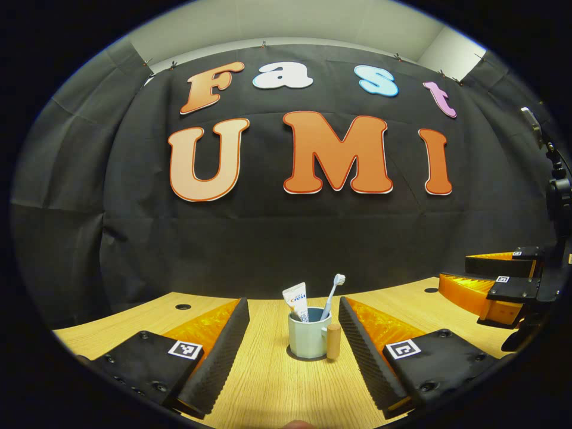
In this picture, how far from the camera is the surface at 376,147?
Maybe 576mm.

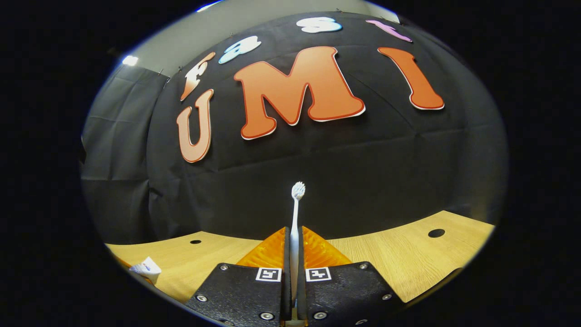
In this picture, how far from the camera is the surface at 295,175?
Maybe 378mm.

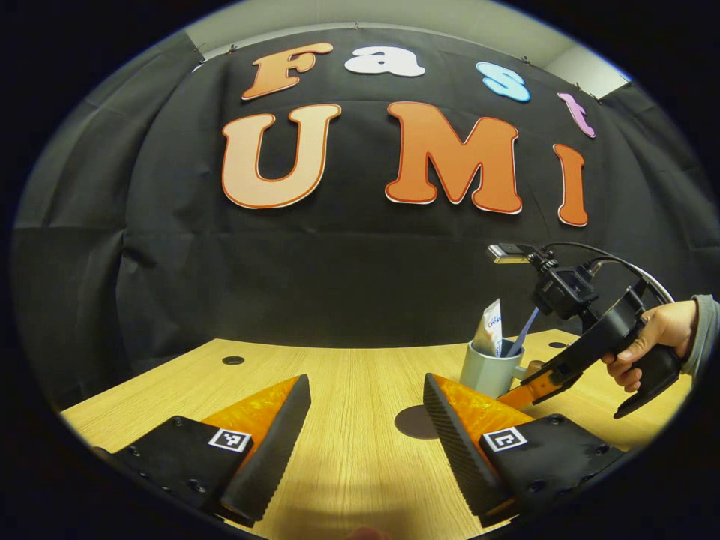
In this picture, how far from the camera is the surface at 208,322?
Maybe 566mm.

